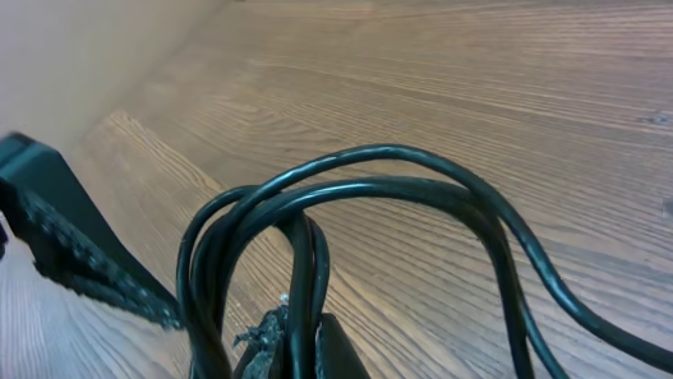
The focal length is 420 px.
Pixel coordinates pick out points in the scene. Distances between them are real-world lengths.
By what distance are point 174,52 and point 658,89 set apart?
0.90 meters

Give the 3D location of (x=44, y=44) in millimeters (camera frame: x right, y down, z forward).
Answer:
(-578, -288, 772)

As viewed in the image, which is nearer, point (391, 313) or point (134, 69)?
point (391, 313)

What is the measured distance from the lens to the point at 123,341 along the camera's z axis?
1.396 ft

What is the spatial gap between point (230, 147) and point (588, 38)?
0.43 m

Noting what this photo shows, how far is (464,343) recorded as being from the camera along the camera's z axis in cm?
28.5

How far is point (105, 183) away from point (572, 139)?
674 mm

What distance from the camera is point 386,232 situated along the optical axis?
0.37 m

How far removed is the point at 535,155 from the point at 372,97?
208 mm

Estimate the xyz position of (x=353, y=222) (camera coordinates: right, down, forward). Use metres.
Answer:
(0.015, 0.031, 0.391)

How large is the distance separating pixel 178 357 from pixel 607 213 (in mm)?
374

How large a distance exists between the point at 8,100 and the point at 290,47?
0.58m

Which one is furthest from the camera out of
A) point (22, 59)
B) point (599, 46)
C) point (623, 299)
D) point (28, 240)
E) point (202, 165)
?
point (22, 59)

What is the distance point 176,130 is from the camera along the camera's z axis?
67.7 centimetres

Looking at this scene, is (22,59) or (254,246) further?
(22,59)

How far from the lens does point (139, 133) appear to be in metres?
0.74

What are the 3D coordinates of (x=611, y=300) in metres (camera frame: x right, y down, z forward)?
(0.169, 0.068, 0.265)

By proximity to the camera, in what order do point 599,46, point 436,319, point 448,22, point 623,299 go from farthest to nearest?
point 448,22
point 599,46
point 436,319
point 623,299

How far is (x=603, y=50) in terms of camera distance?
390 millimetres

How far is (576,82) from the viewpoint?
1.249 ft

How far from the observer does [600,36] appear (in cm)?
40.1

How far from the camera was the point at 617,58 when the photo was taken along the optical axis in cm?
37.7

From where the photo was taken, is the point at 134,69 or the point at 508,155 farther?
the point at 134,69
